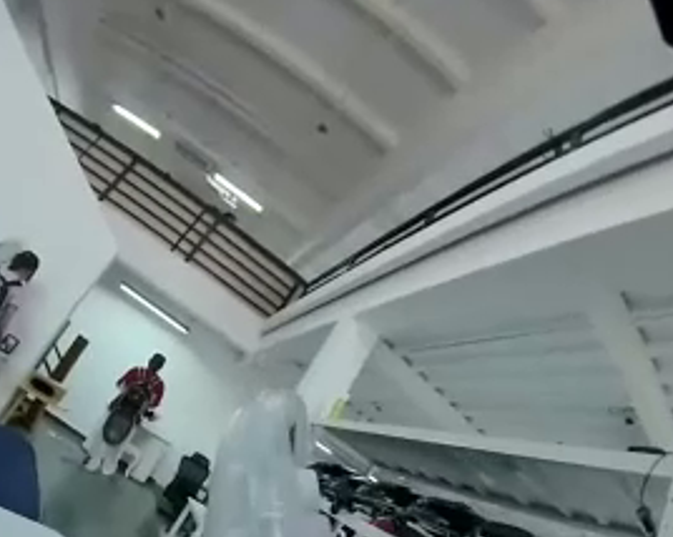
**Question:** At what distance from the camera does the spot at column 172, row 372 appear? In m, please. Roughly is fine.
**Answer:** 4.79 meters

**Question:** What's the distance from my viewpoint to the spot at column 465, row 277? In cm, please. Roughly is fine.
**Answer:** 187 centimeters

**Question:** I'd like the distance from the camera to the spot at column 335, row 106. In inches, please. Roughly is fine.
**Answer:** 229 inches

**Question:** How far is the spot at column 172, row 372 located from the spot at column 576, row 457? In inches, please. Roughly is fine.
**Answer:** 196 inches

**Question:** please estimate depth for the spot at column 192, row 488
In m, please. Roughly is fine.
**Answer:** 3.81 meters

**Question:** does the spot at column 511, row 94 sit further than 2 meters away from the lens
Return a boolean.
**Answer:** true

